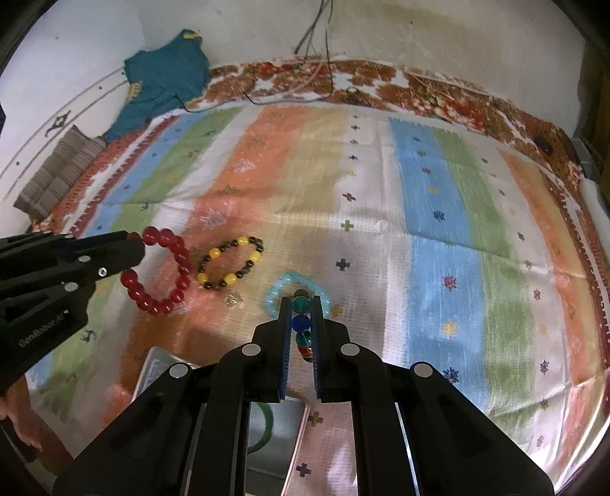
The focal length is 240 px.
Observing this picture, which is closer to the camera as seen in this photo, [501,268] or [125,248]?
[125,248]

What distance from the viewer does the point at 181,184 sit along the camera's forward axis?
37.4cm

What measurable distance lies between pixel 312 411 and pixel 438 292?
195 mm

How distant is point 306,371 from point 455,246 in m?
0.249

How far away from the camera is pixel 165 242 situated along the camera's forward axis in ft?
0.479

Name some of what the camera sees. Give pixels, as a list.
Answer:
- multicolored bead bracelet (302, 324)

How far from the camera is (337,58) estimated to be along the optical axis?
65.5 cm

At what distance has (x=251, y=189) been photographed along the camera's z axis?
35.6 centimetres

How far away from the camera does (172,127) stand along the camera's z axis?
53.0cm

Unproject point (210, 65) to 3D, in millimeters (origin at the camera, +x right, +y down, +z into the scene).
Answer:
(-423, -833, 756)

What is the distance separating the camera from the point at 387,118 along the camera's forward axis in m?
0.494

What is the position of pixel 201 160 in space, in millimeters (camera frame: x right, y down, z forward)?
(-203, -176, 413)

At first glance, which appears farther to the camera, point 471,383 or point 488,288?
point 488,288

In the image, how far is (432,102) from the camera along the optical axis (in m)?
0.548

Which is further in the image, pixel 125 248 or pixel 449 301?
pixel 449 301

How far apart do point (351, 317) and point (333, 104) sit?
0.545 meters

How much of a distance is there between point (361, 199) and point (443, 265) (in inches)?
5.90

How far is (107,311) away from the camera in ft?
0.763
